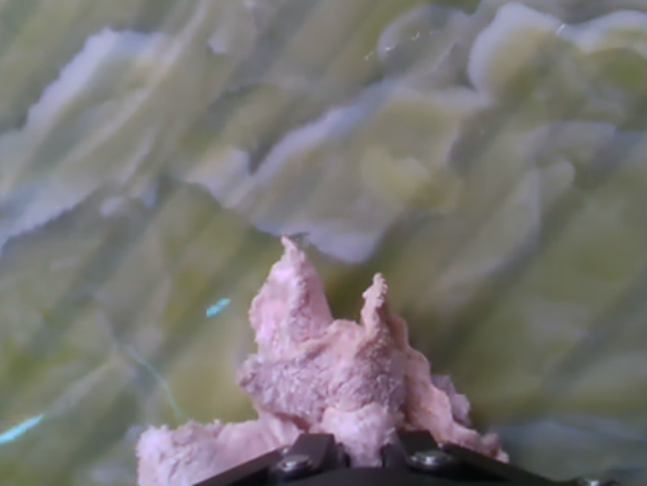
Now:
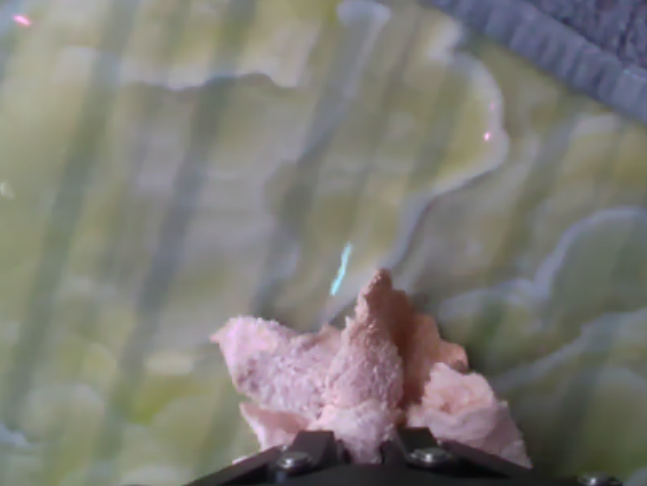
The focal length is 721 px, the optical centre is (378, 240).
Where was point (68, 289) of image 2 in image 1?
out of view
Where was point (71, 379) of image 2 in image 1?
out of view
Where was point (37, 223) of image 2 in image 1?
out of view
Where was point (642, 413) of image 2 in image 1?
out of view
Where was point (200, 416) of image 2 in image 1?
out of view
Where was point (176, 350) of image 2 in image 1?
out of view
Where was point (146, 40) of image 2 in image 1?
out of view
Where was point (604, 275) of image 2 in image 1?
out of view
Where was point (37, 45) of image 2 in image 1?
out of view
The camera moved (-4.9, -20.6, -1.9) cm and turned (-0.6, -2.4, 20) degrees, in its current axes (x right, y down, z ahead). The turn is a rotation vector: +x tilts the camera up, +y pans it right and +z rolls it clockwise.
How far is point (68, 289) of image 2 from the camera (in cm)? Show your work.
Same point in image 1: out of view, so can't triangulate
Depth by eye: about 27.1 cm
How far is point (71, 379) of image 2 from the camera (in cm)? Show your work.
Same point in image 1: out of view, so can't triangulate
Depth by eye: about 27.6 cm
